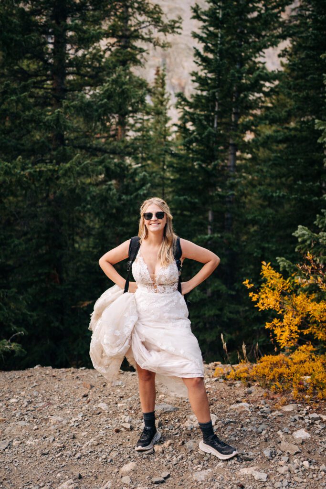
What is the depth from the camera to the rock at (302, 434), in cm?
374.6
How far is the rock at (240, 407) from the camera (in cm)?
443.0
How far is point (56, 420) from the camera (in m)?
4.453
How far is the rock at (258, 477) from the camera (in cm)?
313.5
